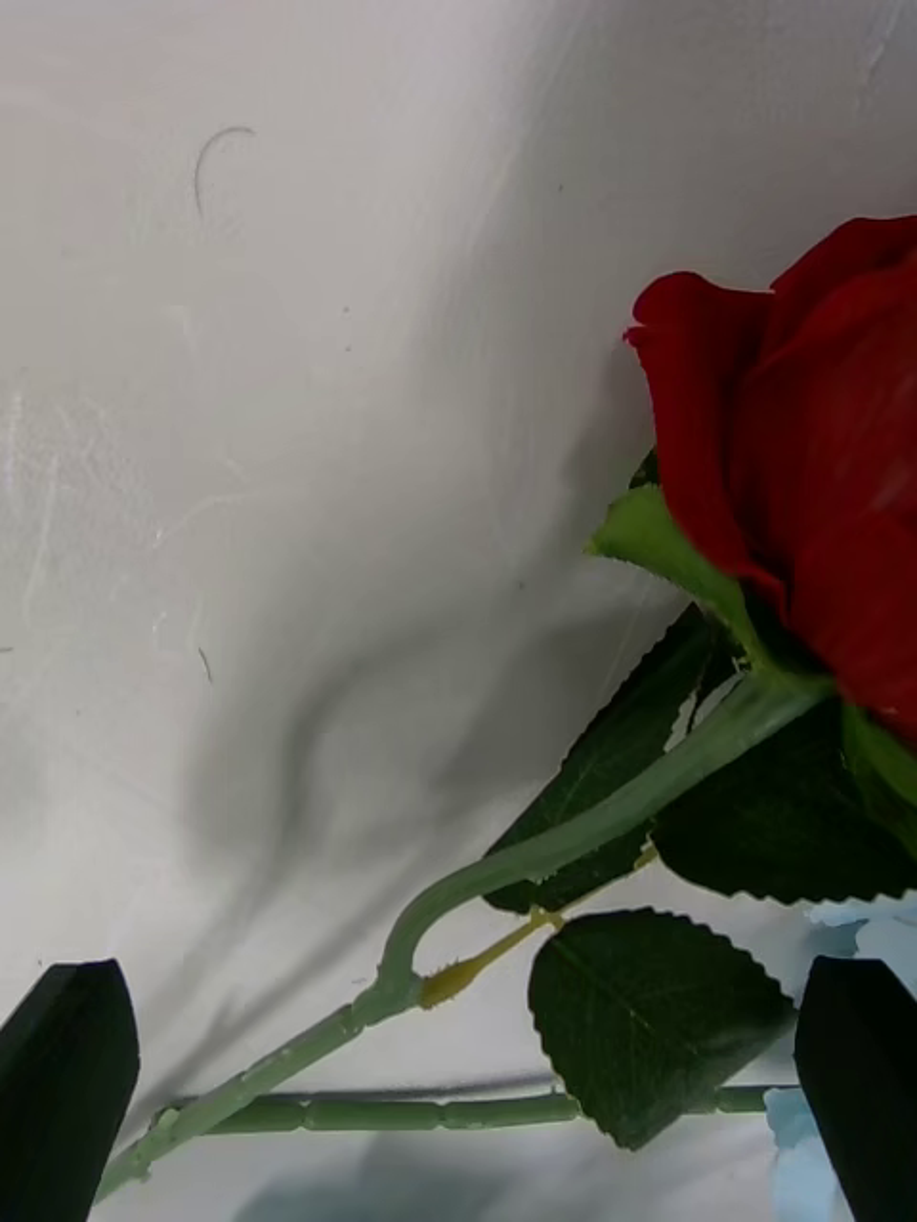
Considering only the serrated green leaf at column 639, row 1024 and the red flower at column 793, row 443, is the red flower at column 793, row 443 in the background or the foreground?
The foreground.
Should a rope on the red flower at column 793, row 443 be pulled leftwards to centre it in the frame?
Yes.
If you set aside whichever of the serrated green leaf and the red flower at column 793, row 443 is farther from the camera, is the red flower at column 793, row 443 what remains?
Yes.
